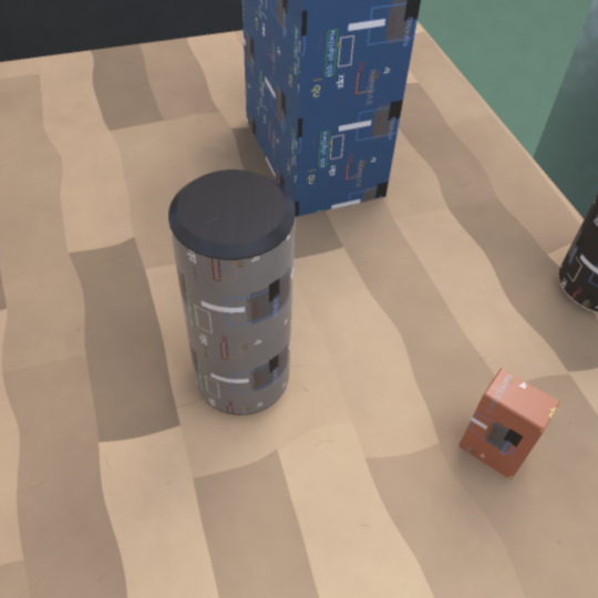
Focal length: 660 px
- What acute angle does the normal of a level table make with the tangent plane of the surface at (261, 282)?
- approx. 0 degrees
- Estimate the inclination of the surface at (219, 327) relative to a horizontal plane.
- approx. 90 degrees
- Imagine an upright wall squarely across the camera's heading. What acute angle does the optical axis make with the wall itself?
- approx. 39 degrees
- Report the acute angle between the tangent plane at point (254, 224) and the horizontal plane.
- approx. 0 degrees
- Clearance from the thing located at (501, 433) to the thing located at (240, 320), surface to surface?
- approx. 9.9 centimetres
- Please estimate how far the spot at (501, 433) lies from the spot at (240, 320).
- approx. 14.1 centimetres
